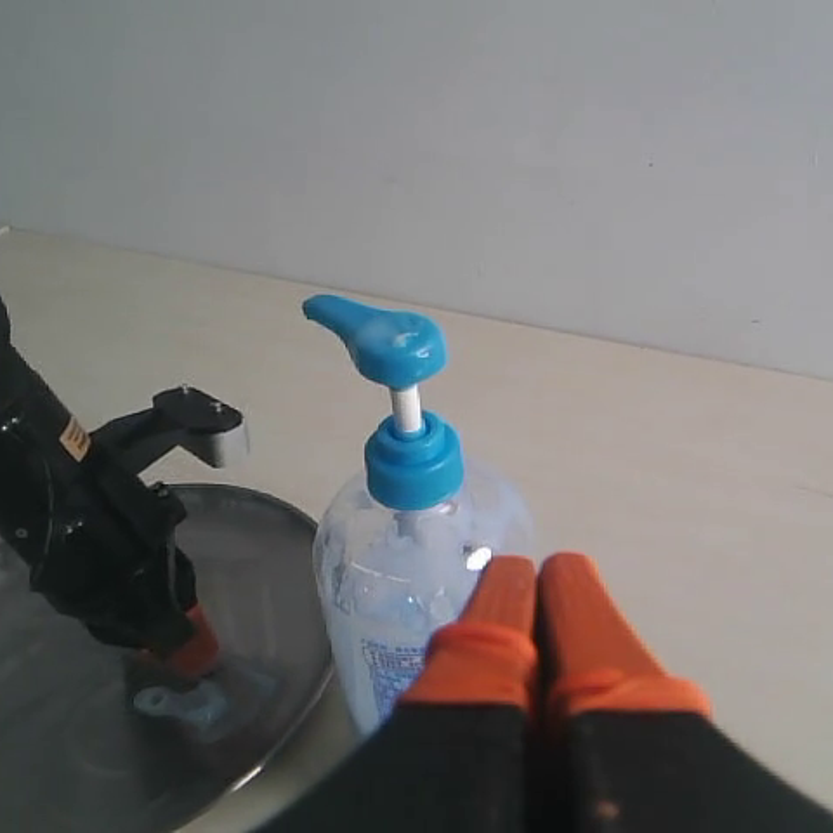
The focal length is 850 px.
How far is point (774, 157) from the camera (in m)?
0.618
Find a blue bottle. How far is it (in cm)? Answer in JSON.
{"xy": [410, 556], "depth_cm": 30.7}
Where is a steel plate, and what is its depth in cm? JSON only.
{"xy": [44, 731], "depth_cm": 45.8}
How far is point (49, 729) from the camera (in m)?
0.459
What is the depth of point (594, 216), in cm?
70.2
